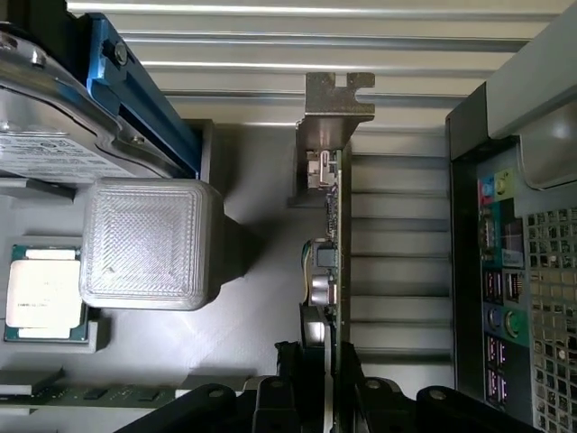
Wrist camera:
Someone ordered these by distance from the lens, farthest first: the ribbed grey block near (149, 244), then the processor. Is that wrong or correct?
wrong

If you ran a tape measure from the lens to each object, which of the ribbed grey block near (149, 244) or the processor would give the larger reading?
the processor

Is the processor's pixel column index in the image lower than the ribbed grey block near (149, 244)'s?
yes

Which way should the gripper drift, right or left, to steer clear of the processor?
right

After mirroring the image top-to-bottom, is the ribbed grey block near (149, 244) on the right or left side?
left

